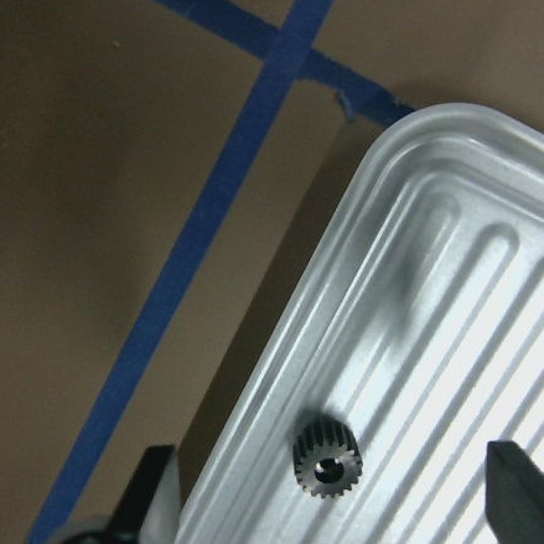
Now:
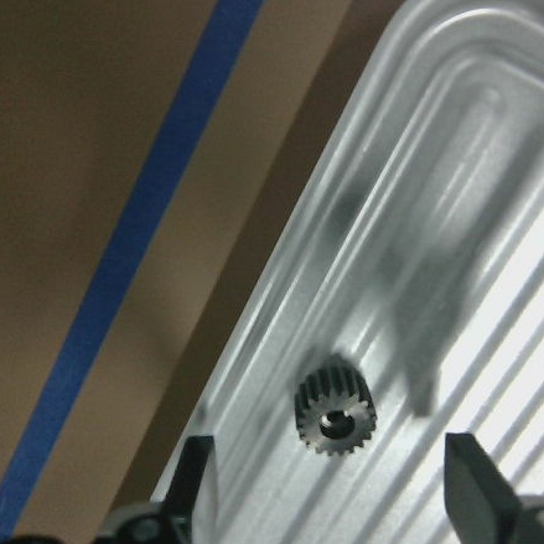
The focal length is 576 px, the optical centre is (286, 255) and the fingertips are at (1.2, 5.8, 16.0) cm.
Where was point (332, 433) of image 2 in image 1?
[325, 478]
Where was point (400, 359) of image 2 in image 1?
[381, 414]
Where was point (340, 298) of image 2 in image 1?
[330, 362]
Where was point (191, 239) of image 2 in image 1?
[207, 314]
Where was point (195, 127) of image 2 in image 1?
[213, 224]
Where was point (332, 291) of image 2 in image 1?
[324, 357]
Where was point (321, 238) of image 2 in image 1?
[315, 312]
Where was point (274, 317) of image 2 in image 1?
[276, 379]
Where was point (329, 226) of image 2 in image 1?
[321, 303]
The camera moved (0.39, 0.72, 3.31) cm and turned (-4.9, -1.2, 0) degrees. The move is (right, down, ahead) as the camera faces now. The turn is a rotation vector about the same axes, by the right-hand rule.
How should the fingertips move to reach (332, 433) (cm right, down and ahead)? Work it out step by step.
Same point in image 1: (325, 478)
Lens distortion: small, but there's too little parallax to triangulate reliably
Depth ≈ 15.8 cm
Right of the camera = (x − centre x) × depth ÷ focal length = (332 − 286) × 15.8 ÷ 576 = 1.3 cm
Down from the camera = (y − centre y) × depth ÷ focal length = (433 − 255) × 15.8 ÷ 576 = 4.9 cm
Offset = (right, down, depth) − fingertips = (1.3, 4.9, 15.8) − (1.2, 5.8, 16.0) = (0.1, -0.9, -0.2) cm
Between the fingers? yes
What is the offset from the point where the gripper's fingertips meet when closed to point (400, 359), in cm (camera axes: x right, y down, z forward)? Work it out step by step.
Same point in image 1: (381, 414)
Lens distortion: small
Corrected for the turn = (381, 414) rotated by (4.9, 1.2, 0) degrees = (391, 363)
Parallax in x = 391 − 400 = -9 px, too small to triangulate
Depth ≈ 15.8 cm
Right of the camera = (x − centre x) × depth ÷ focal length = (400 − 286) × 15.8 ÷ 576 = 3.1 cm
Down from the camera = (y − centre y) × depth ÷ focal length = (359 − 255) × 15.8 ÷ 576 = 2.9 cm
Offset = (right, down, depth) − fingertips = (3.1, 2.9, 15.8) − (1.2, 5.8, 16.0) = (1.9, -2.9, -0.2) cm
Between the fingers? no
